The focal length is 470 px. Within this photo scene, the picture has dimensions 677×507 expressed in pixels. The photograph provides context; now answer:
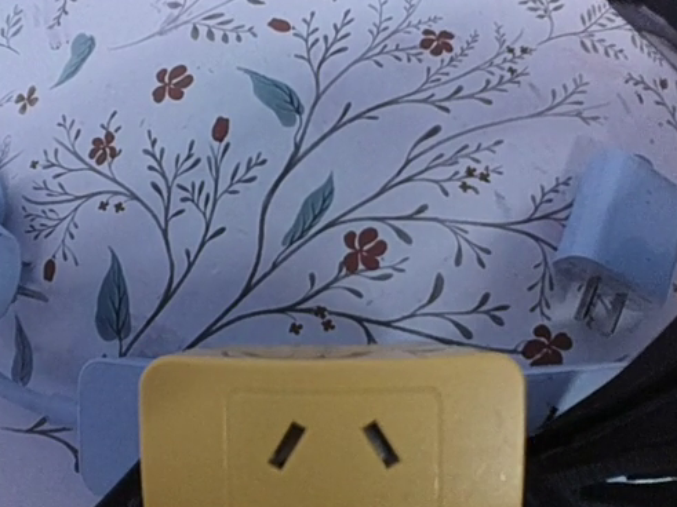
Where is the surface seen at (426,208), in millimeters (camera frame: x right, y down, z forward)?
(30, -15, 158)

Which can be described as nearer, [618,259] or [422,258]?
[618,259]

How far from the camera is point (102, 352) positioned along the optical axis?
0.485 feet

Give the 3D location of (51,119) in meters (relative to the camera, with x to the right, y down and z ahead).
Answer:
(-0.116, -0.052, 0.160)

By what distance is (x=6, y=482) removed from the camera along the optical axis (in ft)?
0.452

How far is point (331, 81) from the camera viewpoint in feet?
0.540

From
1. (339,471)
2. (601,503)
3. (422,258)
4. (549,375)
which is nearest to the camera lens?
(339,471)

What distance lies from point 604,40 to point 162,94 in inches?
7.49

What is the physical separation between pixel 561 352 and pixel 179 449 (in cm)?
13.5

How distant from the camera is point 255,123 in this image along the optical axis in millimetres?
161

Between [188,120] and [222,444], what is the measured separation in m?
0.130

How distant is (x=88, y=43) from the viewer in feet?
0.542

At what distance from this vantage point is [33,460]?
14.0 cm

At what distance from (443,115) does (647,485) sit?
13.8 cm

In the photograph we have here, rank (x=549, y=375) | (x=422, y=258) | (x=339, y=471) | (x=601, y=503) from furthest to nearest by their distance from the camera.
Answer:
1. (x=422, y=258)
2. (x=549, y=375)
3. (x=601, y=503)
4. (x=339, y=471)

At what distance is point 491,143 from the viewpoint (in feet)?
0.533

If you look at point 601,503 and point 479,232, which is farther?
point 479,232

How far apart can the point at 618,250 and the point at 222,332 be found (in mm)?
130

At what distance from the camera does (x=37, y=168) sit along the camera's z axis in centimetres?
15.7

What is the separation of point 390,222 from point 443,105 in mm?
49

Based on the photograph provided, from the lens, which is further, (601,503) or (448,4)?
(448,4)

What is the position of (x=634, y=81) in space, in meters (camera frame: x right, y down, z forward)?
(0.132, -0.073, 0.170)

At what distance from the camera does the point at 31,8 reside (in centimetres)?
16.8
